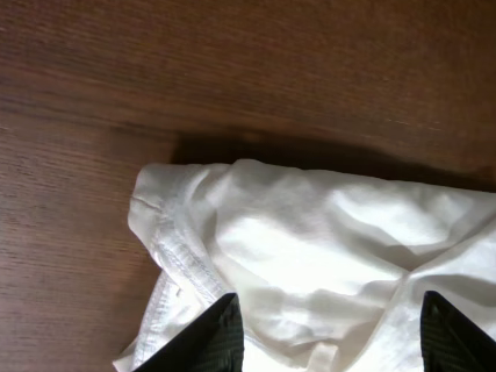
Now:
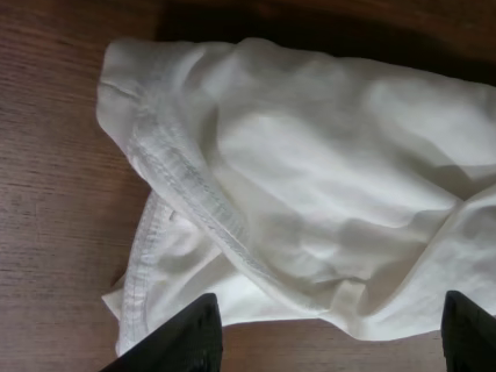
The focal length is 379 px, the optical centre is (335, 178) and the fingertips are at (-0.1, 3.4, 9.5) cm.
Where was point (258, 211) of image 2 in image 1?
[247, 287]
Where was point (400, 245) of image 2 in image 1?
[363, 310]
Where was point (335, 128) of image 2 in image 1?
[303, 224]
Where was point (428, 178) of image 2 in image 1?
[379, 256]
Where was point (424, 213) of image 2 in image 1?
[378, 282]
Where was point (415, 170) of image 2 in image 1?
[369, 250]
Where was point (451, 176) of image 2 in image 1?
[399, 253]
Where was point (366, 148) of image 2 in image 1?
[328, 237]
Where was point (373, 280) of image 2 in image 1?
[344, 341]
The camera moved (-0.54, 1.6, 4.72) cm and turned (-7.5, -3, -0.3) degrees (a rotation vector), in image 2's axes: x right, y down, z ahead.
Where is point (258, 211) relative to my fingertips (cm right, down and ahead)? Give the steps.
Same point in image 1: (247, 287)
Lens distortion: small
Corrected for the turn = (247, 287) rotated by (7.5, 3, 0.3) degrees = (269, 234)
Disparity in y = 234 − 211 = 23 px
Pixels from centre = 234 − 178 = 56 px
Depth = (focal length × move down − pixels from centre × move ahead) / disparity = (379 × 1.6 − 56 × 4.72) / 23 = (606.4 − 264.32) / 23 = 342.08 / 23 = 14.9 cm
Right of the camera = (x − centre x) × depth / focal length = (258 − 335) × 14.9 / 379 = -3.0 cm
Down from the camera = (y − centre y) × depth / focal length = (211 − 178) × 14.9 / 379 = 1.3 cm
Offset = (right, down, depth) − fingertips = (-3.0, 1.3, 14.9) − (-0.1, 3.4, 9.5) = (-2.9, -2.1, 5.4) cm
Between the fingers? no
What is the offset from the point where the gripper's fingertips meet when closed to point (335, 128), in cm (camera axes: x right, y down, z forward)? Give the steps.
Same point in image 1: (303, 224)
Lens distortion: small
Corrected for the turn = (303, 224) rotated by (7.5, 3, 0.3) degrees = (323, 174)
Disparity in y = 174 − 128 = 46 px
Pixels from centre = 174 − 178 = -4 px
Depth = (focal length × move down − pixels from centre × move ahead) / disparity = (379 × 1.6 − (-4) × 4.72) / 46 = (606.4 − (-18.88)) / 46 = 625.28 / 46 = 13.6 cm
Right of the camera = (x − centre x) × depth / focal length = (335 − 335) × 13.6 / 379 = 0.0 cm
Down from the camera = (y − centre y) × depth / focal length = (128 − 178) × 13.6 / 379 = -1.8 cm
Offset = (right, down, depth) − fingertips = (0.0, -1.8, 13.6) − (-0.1, 3.4, 9.5) = (0.1, -5.2, 4.1) cm
Between the fingers? no
